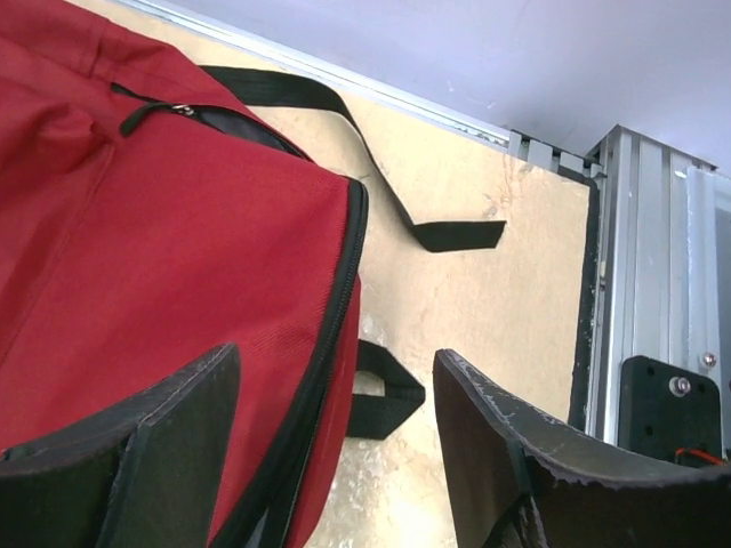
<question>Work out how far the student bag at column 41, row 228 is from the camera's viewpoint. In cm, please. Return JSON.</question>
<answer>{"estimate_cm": 26.2}</answer>
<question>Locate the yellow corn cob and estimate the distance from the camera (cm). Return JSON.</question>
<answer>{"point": null, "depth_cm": null}</answer>
